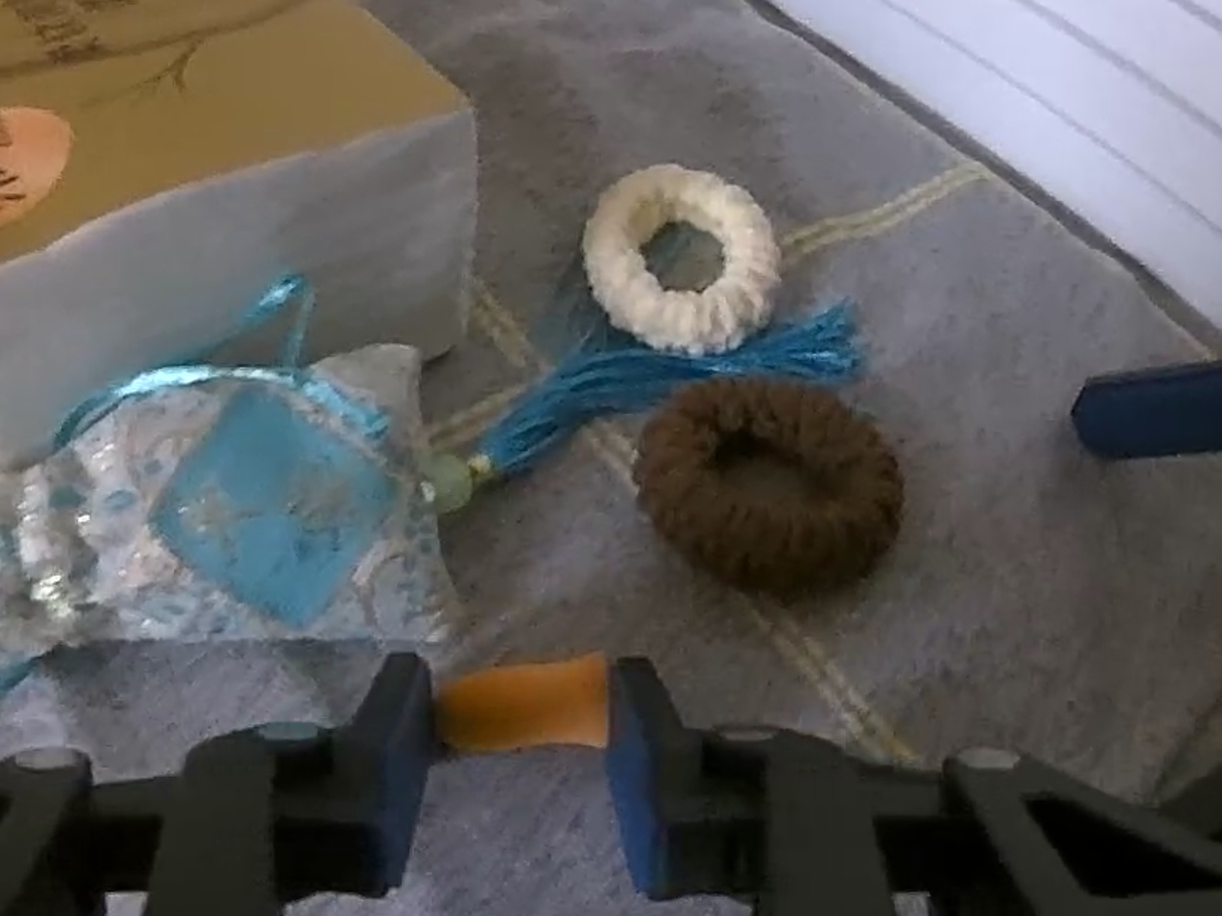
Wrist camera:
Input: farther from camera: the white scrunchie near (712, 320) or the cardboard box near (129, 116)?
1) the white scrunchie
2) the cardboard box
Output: 1
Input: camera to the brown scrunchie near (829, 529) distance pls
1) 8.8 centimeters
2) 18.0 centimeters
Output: 2
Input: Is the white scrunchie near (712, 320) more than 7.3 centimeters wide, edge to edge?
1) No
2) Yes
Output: 1
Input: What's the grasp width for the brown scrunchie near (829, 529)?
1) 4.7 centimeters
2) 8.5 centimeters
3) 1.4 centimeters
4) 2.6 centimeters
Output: 1
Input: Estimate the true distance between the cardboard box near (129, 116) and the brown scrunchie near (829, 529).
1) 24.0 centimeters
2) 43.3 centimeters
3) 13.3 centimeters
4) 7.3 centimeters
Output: 3
